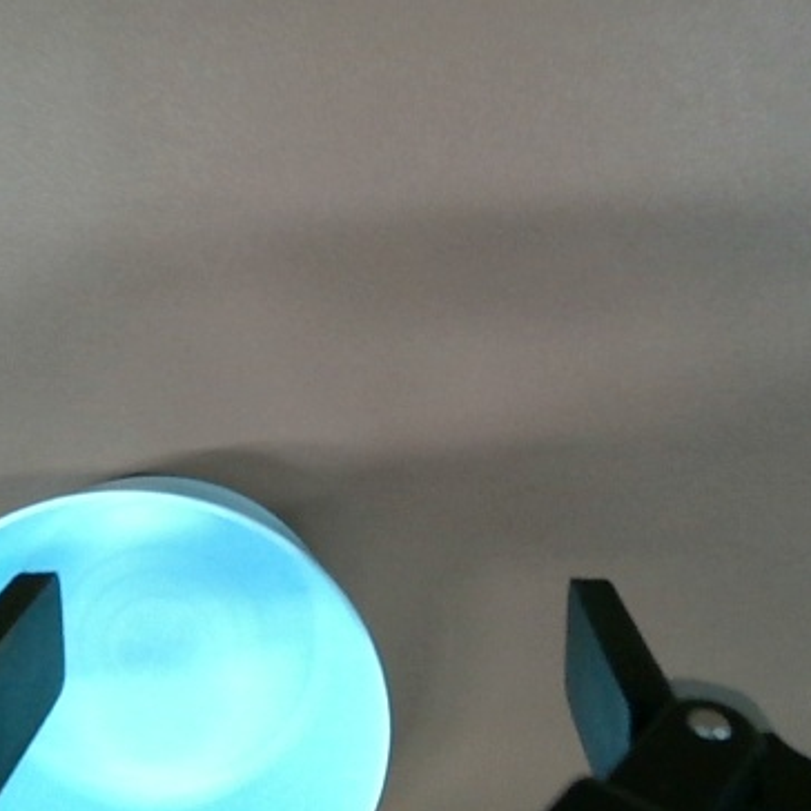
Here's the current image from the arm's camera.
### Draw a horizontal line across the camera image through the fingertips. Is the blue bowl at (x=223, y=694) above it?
No.

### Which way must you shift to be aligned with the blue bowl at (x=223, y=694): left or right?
Left, that's it.

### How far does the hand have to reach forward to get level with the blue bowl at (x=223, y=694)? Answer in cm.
6.7 cm ahead.

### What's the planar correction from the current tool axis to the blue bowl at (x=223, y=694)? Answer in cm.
You'd move 3.2 cm to the left and 6.1 cm down.

